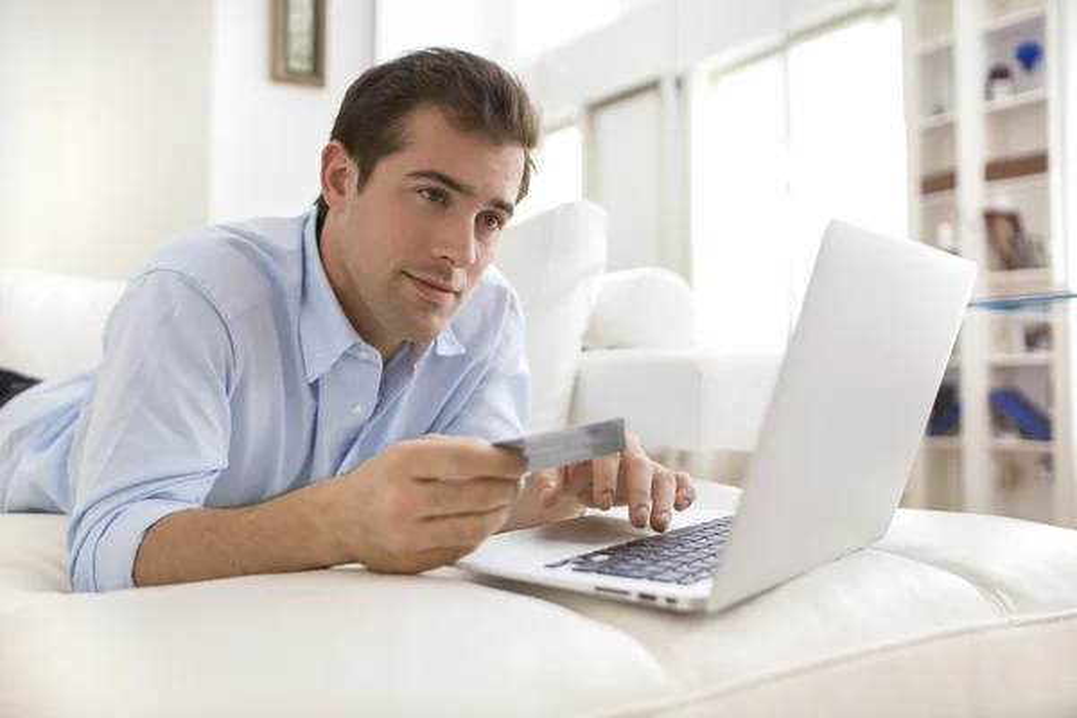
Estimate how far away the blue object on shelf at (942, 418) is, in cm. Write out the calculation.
Edges: (952, 402), (952, 434)
Actual size: about 14.4 cm
Apparent size = 434 - 402 = 32 px
Focal length: about 1000 px
Distance = focal length * actual size / apparent size = 1000 * 14.4 / 32 = 450.0 cm
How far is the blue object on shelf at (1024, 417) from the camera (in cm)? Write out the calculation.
Edges: (996, 388), (1049, 440)
Actual size: about 32.0 cm
Apparent size = sqrt((1049 - 996)^2 + (440 - 388)^2) = 74 px
Distance = focal length * actual size / apparent size = 1000 * 32.0 / 74 = 432.4 cm
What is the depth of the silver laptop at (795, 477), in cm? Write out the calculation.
Edges: (461, 565), (974, 267)
Actual size: about 43.2 cm
Apparent size = sqrt((974 - 461)^2 + (565 - 267)^2) = 593 px
Distance = focal length * actual size / apparent size = 1000 * 43.2 / 593 = 72.8 cm
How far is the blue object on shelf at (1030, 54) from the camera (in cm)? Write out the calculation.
Edges: (1028, 40), (1028, 71)
Actual size: about 13.2 cm
Apparent size = 71 - 40 = 31 px
Distance = focal length * actual size / apparent size = 1000 * 13.2 / 31 = 425.8 cm
